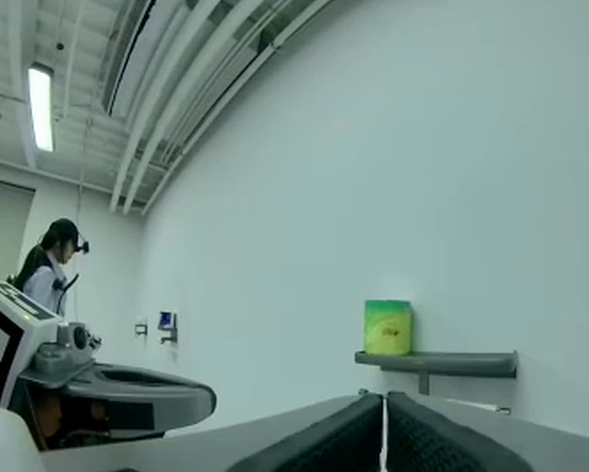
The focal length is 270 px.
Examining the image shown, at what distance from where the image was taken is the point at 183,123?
217.9 centimetres

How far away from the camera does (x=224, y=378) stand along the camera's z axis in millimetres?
1108

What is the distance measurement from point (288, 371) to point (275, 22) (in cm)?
175.1

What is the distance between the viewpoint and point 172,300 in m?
1.91

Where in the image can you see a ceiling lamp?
(39, 107)

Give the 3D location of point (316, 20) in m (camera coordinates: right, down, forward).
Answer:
(0.040, -1.170, 1.294)

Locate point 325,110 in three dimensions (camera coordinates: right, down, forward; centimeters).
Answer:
(9.2, -45.0, 93.8)

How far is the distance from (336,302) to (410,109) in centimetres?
54.9

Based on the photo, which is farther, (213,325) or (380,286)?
(213,325)

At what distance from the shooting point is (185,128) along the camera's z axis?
2242mm

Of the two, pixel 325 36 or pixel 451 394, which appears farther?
pixel 325 36

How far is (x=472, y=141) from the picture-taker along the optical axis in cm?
47.1

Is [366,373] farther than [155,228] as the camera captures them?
No

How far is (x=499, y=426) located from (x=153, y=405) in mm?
200

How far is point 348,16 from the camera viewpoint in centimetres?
104.8

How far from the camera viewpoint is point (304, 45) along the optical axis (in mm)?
1282

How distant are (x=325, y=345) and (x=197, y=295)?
3.371 feet

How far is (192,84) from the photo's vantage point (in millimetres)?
1680
